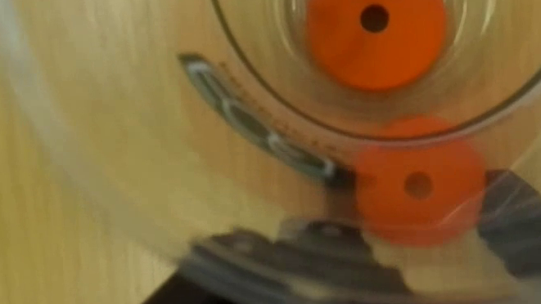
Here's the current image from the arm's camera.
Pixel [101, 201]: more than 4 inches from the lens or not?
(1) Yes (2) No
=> 1
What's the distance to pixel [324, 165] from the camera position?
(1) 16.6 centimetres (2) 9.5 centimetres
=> 1
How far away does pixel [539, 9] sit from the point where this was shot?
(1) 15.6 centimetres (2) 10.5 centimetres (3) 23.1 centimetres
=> 1
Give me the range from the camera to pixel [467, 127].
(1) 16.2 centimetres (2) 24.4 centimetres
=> 1
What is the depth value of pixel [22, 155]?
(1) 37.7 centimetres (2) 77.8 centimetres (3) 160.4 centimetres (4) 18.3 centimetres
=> 4
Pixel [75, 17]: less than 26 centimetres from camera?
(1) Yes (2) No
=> 1
